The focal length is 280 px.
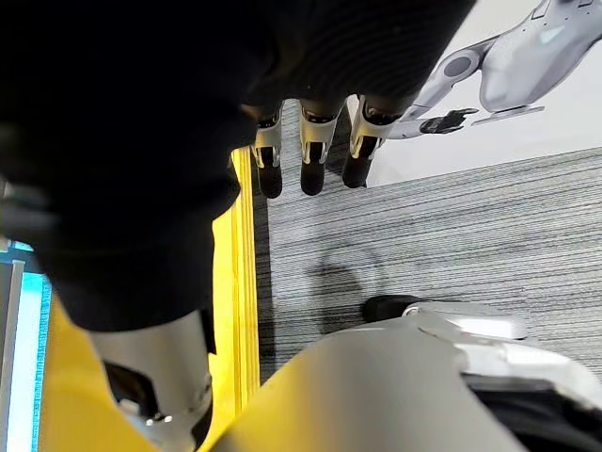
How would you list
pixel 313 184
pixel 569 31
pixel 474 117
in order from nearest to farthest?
1. pixel 313 184
2. pixel 569 31
3. pixel 474 117

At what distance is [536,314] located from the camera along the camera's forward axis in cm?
44.3

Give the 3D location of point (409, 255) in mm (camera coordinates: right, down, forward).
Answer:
(221, 36, 530)

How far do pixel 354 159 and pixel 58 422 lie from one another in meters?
0.63

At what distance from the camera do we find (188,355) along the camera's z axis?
68 millimetres

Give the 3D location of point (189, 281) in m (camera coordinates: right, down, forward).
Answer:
(-0.022, 0.010, 0.061)

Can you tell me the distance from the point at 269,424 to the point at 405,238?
0.52 metres

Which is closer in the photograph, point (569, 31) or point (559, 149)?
point (569, 31)

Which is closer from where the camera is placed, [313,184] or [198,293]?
[198,293]

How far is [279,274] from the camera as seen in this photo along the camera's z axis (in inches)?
24.37

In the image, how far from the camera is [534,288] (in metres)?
0.45

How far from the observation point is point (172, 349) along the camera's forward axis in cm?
6.4

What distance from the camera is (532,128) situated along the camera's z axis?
413 millimetres

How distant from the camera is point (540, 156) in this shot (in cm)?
48.7

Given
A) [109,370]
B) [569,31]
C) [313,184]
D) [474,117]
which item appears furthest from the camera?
[474,117]

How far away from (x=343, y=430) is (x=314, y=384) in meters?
0.01

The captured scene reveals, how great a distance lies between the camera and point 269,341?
59.4cm

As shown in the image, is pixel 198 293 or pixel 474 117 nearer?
pixel 198 293

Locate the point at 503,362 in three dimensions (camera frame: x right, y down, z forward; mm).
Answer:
(81, 48, 107)

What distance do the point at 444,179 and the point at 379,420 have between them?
547 mm

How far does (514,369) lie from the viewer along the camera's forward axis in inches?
5.09

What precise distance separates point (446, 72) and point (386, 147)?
148 millimetres

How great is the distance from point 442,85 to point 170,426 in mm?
395
